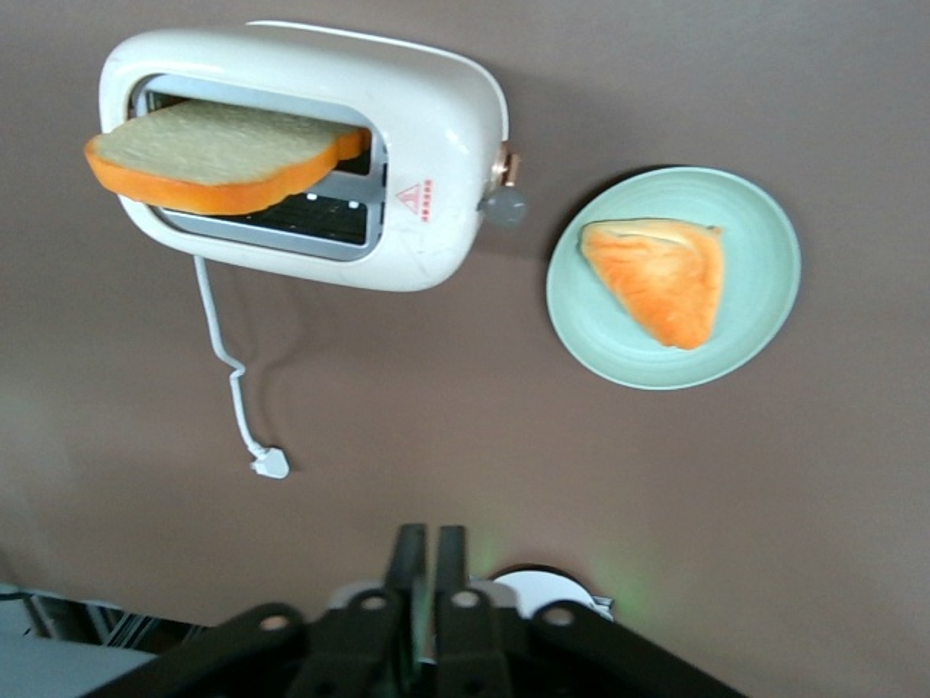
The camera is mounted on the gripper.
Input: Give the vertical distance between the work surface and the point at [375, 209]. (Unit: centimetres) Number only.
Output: 15.8
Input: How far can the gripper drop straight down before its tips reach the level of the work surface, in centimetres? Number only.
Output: 36.3
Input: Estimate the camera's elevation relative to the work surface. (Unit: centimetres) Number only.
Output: 46.8
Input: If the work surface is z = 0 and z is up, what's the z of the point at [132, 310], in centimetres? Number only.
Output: 0.0
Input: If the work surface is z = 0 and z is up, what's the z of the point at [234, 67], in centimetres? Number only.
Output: 16.1
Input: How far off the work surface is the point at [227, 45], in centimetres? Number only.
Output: 15.3
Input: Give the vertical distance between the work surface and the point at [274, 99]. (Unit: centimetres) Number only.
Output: 16.1
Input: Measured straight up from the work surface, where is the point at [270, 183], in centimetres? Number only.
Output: 21.7
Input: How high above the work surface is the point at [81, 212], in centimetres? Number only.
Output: 0.0
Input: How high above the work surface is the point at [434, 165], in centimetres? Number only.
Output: 16.2
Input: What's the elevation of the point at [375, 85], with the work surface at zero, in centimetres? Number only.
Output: 15.7
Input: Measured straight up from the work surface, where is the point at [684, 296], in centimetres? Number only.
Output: 4.5
